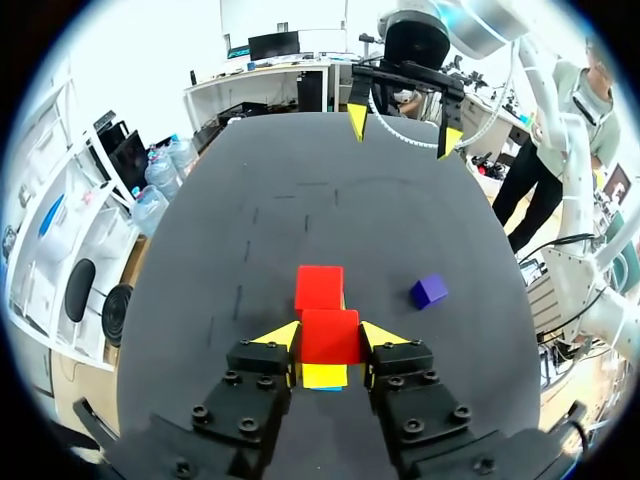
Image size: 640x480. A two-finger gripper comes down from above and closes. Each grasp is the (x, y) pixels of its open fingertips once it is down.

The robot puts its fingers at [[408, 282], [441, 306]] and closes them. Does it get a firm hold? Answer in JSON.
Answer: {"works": true}

